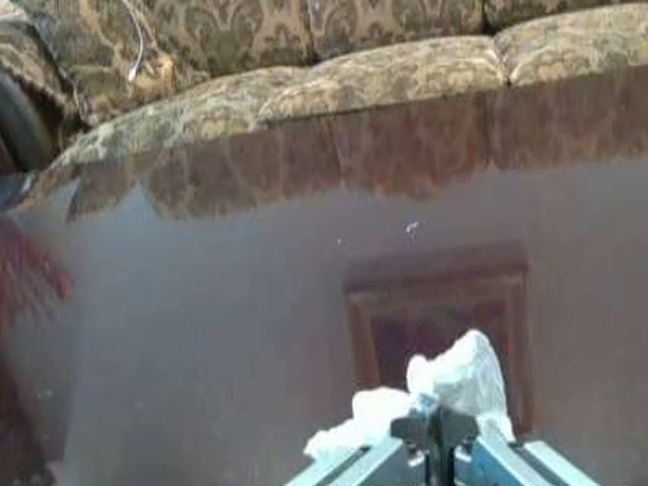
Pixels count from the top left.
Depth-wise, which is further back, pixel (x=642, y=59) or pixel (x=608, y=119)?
Pixel (x=642, y=59)
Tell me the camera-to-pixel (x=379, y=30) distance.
About 155.5 centimetres
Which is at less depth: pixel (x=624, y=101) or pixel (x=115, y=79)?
Pixel (x=624, y=101)
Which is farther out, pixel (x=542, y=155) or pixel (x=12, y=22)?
Pixel (x=12, y=22)
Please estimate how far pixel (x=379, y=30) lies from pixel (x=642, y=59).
About 78.8 centimetres
